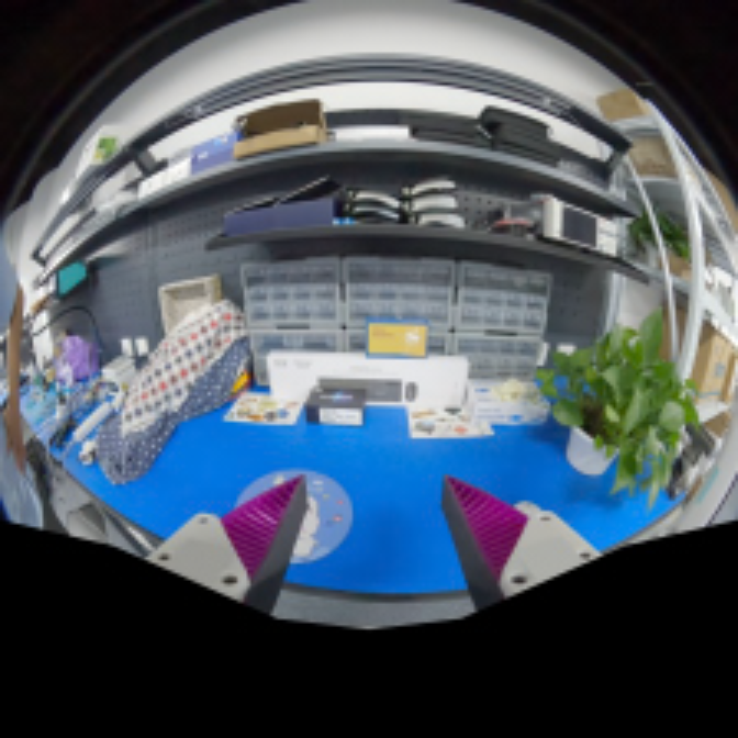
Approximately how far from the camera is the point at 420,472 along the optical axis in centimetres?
54.2

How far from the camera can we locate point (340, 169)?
708 millimetres

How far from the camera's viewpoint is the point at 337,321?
2.471ft

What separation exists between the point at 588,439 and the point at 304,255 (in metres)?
0.896

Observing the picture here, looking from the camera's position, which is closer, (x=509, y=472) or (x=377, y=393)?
(x=509, y=472)

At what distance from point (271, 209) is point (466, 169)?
0.574 m

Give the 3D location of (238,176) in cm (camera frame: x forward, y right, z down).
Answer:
(65.5, -39.4, -57.8)

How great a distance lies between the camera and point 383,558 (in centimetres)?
36.7

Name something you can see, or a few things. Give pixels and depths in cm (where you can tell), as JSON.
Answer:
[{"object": "green potted plant", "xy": [627, 397]}, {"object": "blue mat", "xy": [397, 469], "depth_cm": 55.3}]

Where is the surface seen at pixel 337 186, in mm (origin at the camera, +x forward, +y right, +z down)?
(627, -81, -463)

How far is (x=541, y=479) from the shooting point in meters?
0.489

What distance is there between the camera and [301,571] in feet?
1.113

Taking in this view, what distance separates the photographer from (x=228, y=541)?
3.20 inches

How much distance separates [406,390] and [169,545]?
69.7 centimetres

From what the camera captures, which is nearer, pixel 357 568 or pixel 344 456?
pixel 357 568

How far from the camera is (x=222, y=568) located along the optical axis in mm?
65

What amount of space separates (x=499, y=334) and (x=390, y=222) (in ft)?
1.355

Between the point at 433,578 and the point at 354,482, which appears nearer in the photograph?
the point at 433,578
